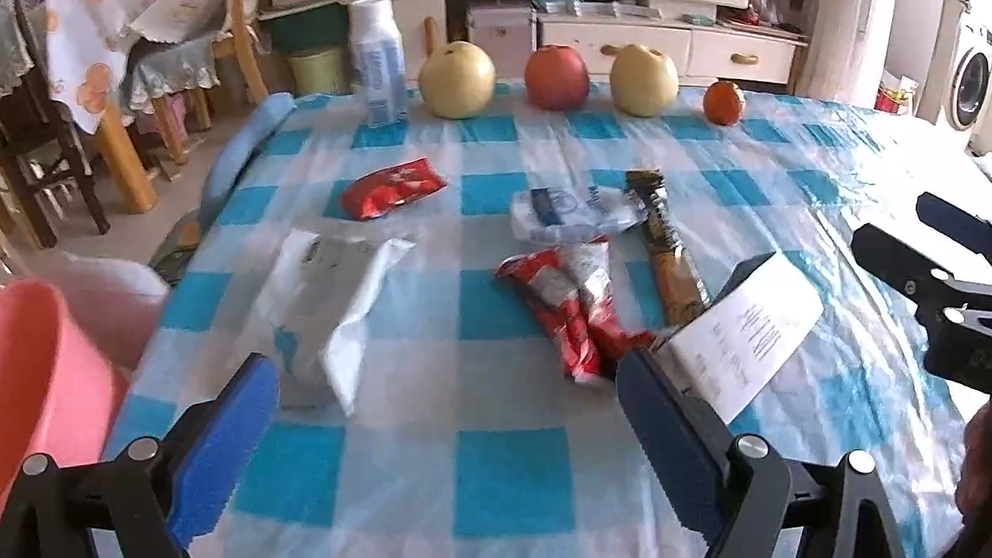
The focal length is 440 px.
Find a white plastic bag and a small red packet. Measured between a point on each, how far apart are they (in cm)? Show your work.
White plastic bag: at (327, 311), depth ≈ 23.5 cm
Small red packet: at (390, 189), depth ≈ 33.2 cm
Gap in the image plane ≈ 8.0 cm
Depth gap = 33.2 − 23.5 = 9.7 cm
Total distance = √(gap in the image plane² + depth gap²) = √(8.0² + 9.7²) = 12.6 cm
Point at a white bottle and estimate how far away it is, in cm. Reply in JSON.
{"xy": [376, 67], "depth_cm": 41.2}
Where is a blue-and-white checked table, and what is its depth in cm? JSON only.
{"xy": [510, 469], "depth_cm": 18.5}
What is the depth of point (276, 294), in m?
0.260
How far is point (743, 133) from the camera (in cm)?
40.2
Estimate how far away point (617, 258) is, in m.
0.284
